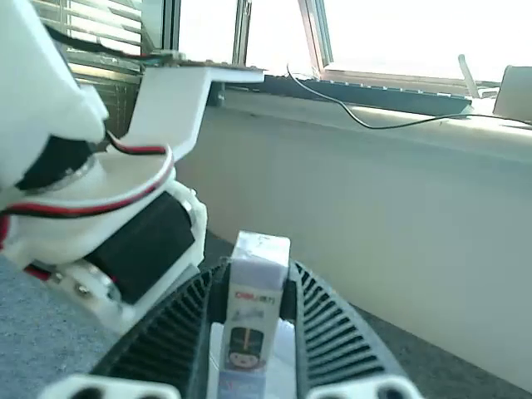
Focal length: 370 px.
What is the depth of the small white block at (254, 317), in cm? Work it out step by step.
Physical span ≈ 1.7 cm
Opposite edges: (226, 314), (278, 320)
Span in the image = √((278 − 226)² + (320 − 314)²) = 52 px
Depth = focal length × physical span / span in the image = 370 × 1.7 / 52 = 12.1 cm
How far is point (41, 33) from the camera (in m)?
0.087
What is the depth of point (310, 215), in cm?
55.2
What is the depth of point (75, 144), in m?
0.101
